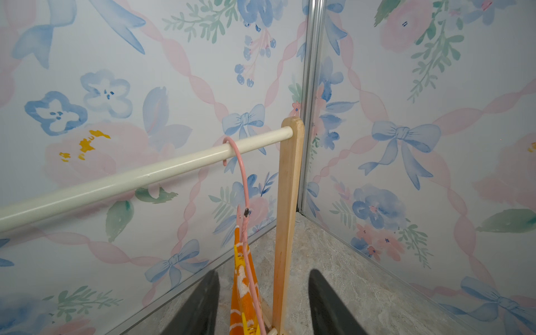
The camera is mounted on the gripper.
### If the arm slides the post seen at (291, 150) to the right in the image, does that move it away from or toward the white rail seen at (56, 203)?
away from

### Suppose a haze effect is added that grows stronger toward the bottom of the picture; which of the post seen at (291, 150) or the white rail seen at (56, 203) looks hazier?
the white rail

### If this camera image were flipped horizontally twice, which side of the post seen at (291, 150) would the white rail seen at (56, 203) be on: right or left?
left

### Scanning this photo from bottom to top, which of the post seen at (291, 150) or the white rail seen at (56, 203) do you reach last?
the post

